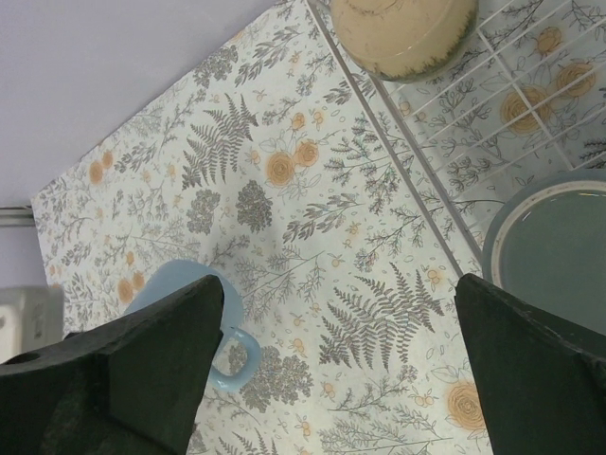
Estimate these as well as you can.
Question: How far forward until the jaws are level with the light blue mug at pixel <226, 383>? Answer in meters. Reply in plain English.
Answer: Moving straight along its axis, the tool tip reaches the level of the light blue mug at pixel <226, 383> after 0.06 meters.

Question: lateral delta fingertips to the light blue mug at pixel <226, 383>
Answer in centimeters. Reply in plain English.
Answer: Seen from the wrist camera, the light blue mug at pixel <226, 383> is offset from the fingertips by 11 centimeters to the left.

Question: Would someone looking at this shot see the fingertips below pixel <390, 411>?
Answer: No.

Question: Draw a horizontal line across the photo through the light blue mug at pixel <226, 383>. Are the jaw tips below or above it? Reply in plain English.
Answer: In the photo, the jaw tips are above the light blue mug at pixel <226, 383>.

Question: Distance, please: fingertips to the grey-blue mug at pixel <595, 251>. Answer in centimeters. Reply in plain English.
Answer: The straight-line distance between the gripper tips and the grey-blue mug at pixel <595, 251> is 14 centimeters.

